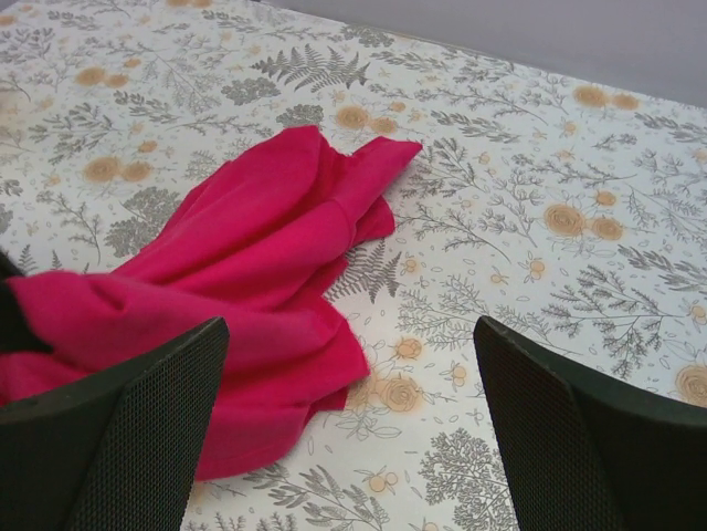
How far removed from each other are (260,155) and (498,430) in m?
0.30

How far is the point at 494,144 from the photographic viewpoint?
484mm

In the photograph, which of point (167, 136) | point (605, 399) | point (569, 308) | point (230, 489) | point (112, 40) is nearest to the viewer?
point (605, 399)

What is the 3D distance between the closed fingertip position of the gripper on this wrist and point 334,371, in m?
0.19

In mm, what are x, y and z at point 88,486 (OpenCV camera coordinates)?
(-45, 36, 72)

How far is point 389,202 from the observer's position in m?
0.44

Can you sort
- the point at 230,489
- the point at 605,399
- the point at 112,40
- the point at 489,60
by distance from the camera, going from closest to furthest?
the point at 605,399, the point at 230,489, the point at 489,60, the point at 112,40

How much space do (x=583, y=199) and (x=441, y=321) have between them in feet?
0.68

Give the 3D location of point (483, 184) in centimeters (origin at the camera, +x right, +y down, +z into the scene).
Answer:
(13.6, -9.0, 45.4)

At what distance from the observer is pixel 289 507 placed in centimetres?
30.5

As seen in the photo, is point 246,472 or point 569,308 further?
point 569,308

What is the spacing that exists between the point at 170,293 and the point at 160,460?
5.43 inches

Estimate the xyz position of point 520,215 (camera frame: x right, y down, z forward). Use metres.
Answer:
(0.167, -0.055, 0.432)

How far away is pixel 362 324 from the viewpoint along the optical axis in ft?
1.23

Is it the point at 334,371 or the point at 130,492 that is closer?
the point at 130,492

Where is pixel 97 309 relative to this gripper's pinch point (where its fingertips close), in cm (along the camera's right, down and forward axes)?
(-11.3, -0.2, 4.4)

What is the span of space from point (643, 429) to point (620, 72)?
625 mm

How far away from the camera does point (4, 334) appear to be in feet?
0.61

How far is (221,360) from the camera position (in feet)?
0.47

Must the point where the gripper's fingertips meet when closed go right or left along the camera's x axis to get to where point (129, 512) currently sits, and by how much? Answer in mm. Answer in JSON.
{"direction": "left", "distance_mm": 43}

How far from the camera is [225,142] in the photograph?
496 mm

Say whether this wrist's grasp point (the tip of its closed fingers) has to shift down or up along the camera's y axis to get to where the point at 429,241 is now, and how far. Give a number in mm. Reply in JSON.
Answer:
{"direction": "up", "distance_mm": 47}

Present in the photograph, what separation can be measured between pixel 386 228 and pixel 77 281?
278mm

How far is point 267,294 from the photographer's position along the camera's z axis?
1.058 feet

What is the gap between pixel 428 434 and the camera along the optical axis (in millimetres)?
328

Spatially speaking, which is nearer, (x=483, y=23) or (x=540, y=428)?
(x=540, y=428)
